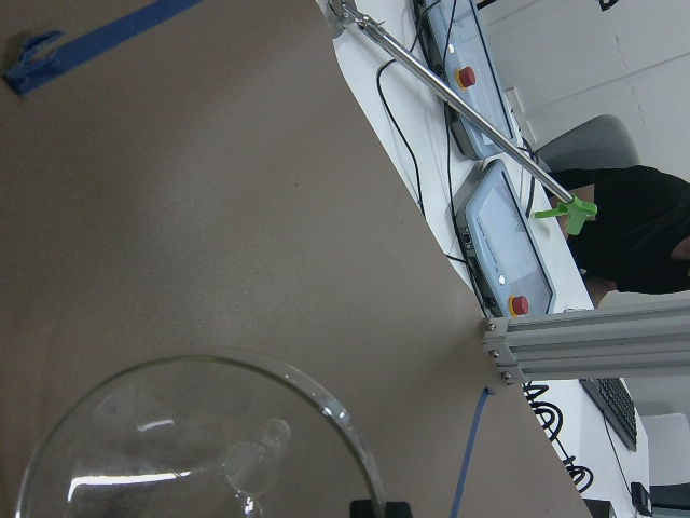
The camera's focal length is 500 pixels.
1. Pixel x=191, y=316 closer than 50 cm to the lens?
yep
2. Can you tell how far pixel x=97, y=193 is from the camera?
21.9 cm
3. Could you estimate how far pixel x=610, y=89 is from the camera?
209.4 cm
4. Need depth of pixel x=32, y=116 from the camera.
20.4 cm
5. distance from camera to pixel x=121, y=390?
20.8 cm
